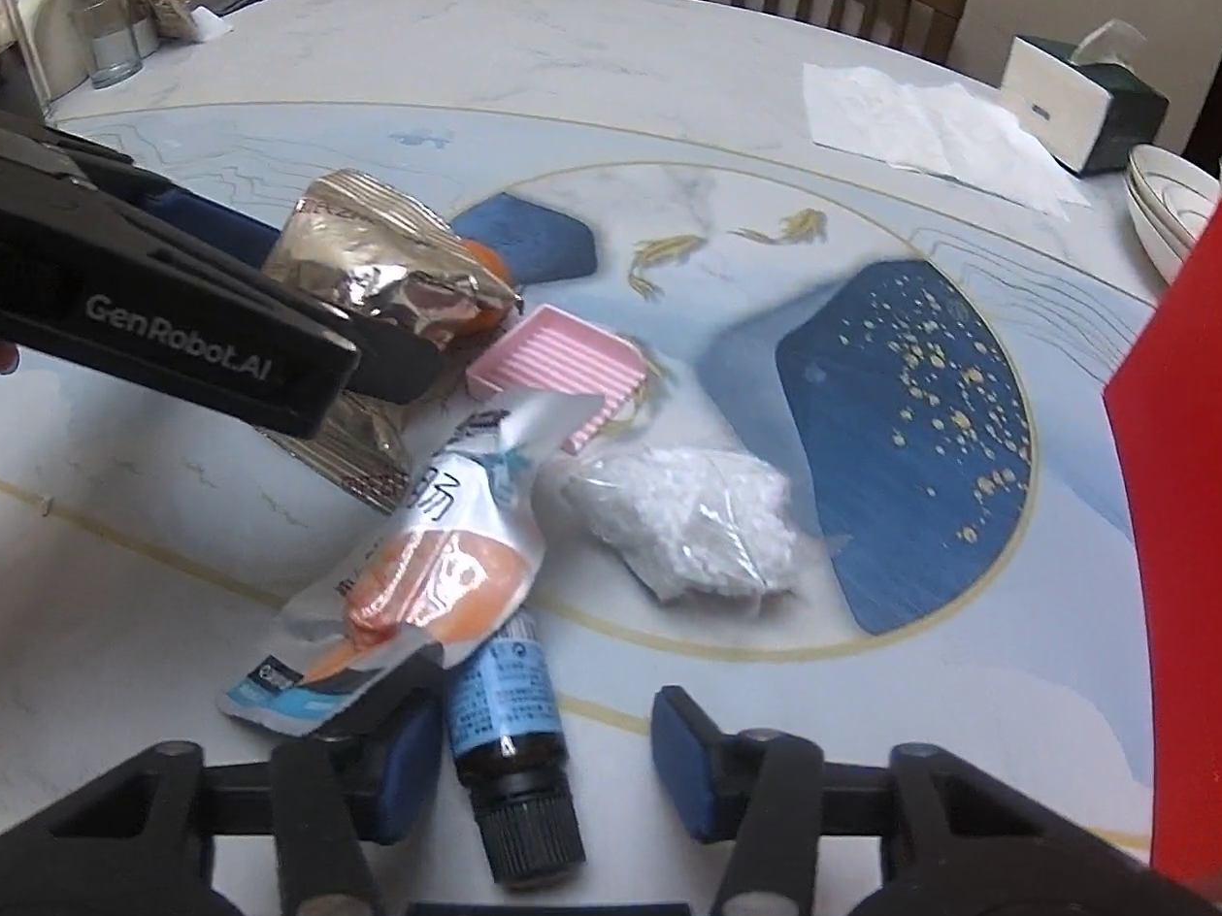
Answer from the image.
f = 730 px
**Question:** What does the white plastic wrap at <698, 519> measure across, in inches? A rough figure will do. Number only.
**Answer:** 2

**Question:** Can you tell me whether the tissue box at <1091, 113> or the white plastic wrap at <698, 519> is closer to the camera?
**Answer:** white plastic wrap

